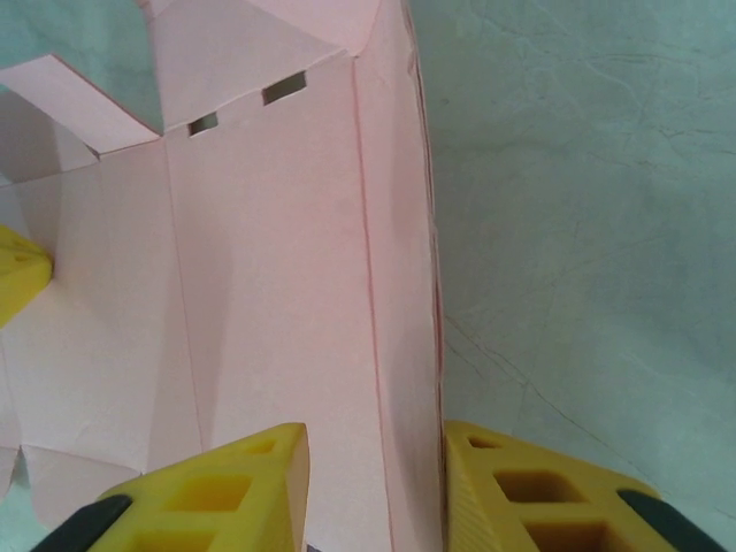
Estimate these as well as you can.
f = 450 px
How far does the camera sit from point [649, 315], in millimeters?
Point [649, 315] is at a depth of 113 mm.
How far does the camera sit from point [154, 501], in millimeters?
Point [154, 501] is at a depth of 63 mm.
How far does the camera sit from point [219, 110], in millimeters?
Point [219, 110] is at a depth of 162 mm.
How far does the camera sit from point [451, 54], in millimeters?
Point [451, 54] is at a depth of 126 mm.
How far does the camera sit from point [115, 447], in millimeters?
Point [115, 447] is at a depth of 215 mm.
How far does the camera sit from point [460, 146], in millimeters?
Point [460, 146] is at a depth of 128 mm.
